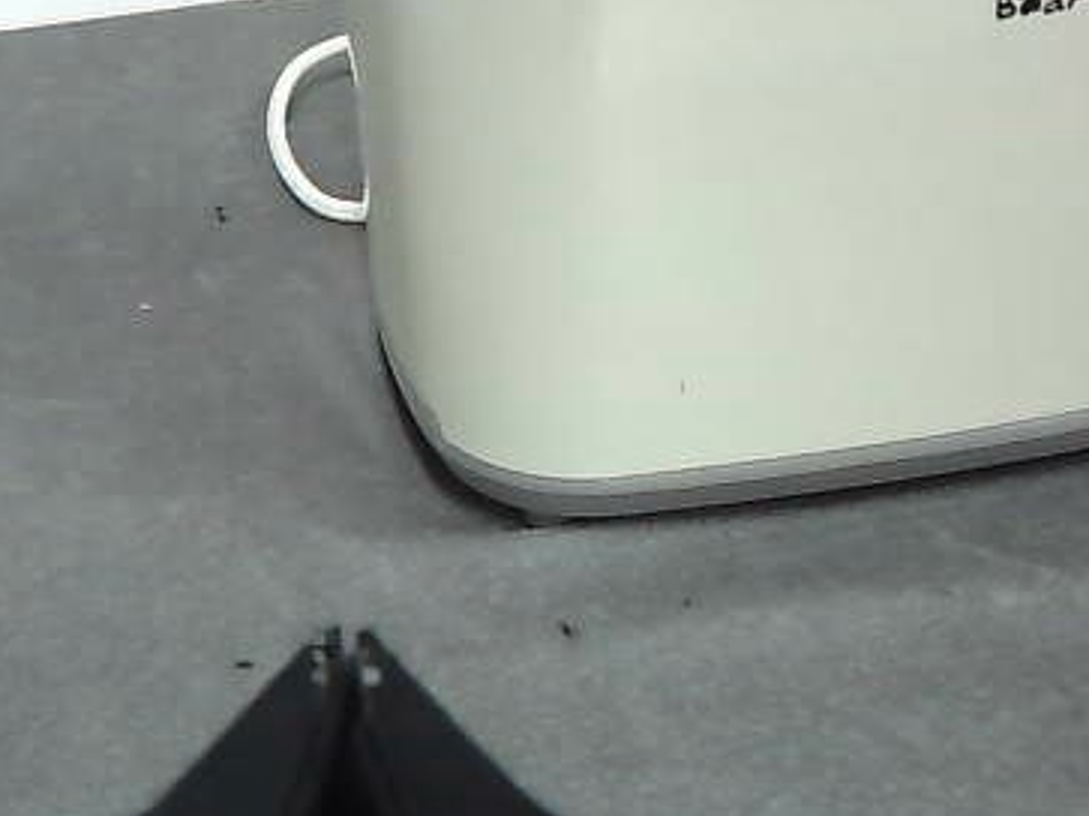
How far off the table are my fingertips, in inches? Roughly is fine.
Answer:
The fingertips are 5 inches off the table.
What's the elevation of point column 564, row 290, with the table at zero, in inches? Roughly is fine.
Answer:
Relative to the table, the height of point column 564, row 290 is 3 inches.
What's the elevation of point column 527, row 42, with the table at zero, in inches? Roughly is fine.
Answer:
Point column 527, row 42 is 5 inches above the table.
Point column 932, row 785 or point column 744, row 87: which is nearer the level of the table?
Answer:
Of point column 932, row 785 and point column 744, row 87, point column 932, row 785 is lower.
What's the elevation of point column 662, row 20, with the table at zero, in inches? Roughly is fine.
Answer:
Point column 662, row 20 is 5 inches above the table.
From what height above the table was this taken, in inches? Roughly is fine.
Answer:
The camera is 9 inches above the table.
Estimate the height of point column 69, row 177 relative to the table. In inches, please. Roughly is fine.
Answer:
Point column 69, row 177 is 0 inches above the table.
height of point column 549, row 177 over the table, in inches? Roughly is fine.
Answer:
Measured up from the table, point column 549, row 177 is at 4 inches.
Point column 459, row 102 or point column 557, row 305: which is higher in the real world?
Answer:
The one that's higher is point column 459, row 102.
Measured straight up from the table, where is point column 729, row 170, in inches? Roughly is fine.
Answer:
Relative to the table, the height of point column 729, row 170 is 4 inches.
